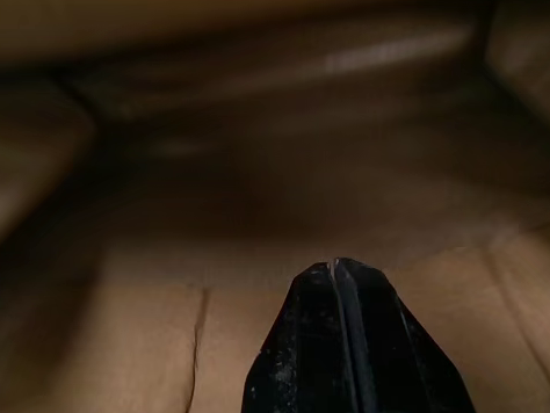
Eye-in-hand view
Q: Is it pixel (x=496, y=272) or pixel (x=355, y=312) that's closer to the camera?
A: Pixel (x=355, y=312).
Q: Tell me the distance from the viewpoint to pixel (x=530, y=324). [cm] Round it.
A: 11 cm.
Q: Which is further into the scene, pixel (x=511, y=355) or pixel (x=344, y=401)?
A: Pixel (x=511, y=355).
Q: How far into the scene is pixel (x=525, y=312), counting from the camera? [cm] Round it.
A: 11 cm.
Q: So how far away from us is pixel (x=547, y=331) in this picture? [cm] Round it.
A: 10 cm.
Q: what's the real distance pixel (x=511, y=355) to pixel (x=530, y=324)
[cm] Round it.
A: 1 cm.
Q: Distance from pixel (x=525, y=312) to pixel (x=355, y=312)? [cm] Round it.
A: 6 cm.
